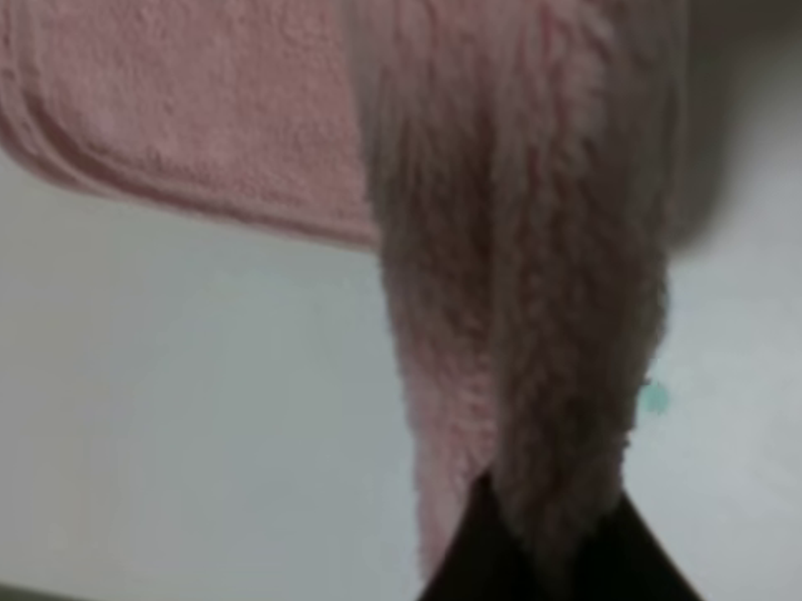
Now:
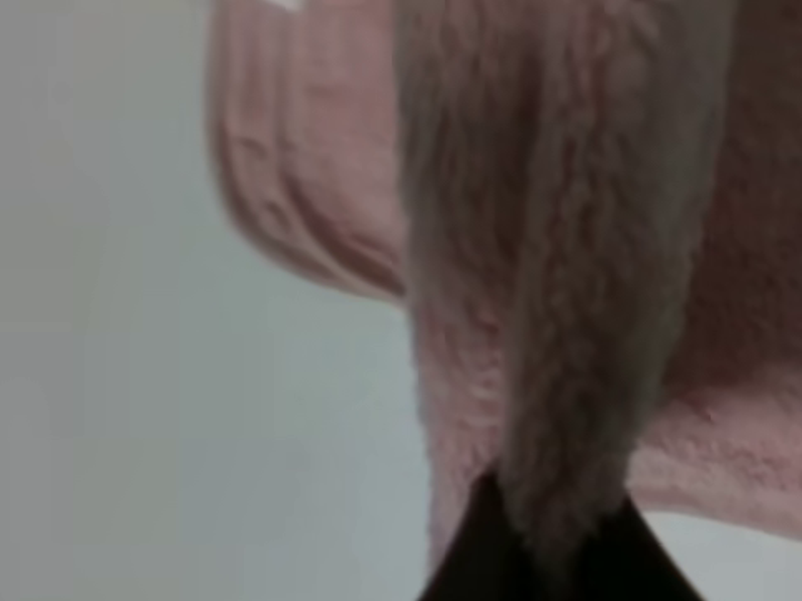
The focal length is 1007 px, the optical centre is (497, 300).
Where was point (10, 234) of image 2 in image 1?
out of view
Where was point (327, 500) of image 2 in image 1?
[87, 386]
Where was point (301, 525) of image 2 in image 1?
[69, 411]
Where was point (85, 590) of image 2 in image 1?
out of view
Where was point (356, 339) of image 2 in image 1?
[91, 236]
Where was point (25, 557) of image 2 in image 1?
out of view
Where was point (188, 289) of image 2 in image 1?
out of view
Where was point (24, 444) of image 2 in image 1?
out of view
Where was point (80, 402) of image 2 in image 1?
out of view
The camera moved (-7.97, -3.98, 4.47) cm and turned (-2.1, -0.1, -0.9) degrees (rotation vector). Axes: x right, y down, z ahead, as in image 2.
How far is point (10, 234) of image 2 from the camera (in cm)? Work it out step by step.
In image 1: out of view, so can't triangulate
Depth by eye: about 26.9 cm
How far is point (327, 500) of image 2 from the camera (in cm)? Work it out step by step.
In image 1: (87, 386)
Lens distortion: small
Corrected for the turn = (87, 386) rotated by (2.1, 0.1, 0.9) degrees = (89, 342)
Disparity in x = 89 - 327 = -238 px
Pixels from centre = 89 - 497 = -408 px
Depth = (focal length * move right - pixels from centre * move ahead) / disparity = (1007 * (-7.97) - (-408) * 4.47) / (-238) = (-8025.79 - (-1823.76)) / (-238) = -6202.03 / (-238) = 26.1 cm
